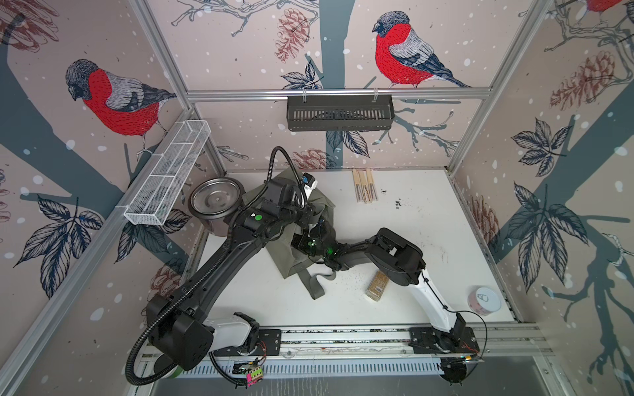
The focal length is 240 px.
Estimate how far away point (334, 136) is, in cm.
113.5
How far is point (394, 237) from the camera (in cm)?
62.1
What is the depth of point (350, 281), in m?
0.87
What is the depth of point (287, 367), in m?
0.71
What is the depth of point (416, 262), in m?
0.60
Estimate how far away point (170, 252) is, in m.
0.88
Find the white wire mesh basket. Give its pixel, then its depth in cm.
(176, 158), 84.5 cm
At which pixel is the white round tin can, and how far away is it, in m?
(481, 301), 0.774 m
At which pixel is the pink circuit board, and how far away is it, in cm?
(253, 373), 67.9 cm
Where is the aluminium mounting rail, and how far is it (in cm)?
(496, 341), 76.3 cm
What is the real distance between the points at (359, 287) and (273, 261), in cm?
33.2
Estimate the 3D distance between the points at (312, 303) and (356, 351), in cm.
19.9
